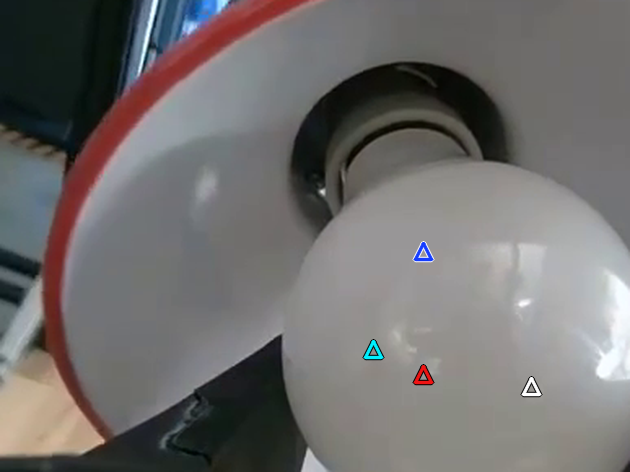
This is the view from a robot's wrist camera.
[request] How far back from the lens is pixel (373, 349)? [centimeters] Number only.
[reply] 7.0
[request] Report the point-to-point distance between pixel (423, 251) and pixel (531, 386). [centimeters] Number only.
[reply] 2.3
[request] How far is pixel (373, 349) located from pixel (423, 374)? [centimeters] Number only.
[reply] 0.8
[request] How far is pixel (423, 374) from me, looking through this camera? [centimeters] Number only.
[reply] 6.8
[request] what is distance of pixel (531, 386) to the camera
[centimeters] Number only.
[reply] 6.4
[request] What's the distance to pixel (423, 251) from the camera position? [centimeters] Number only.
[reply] 7.1
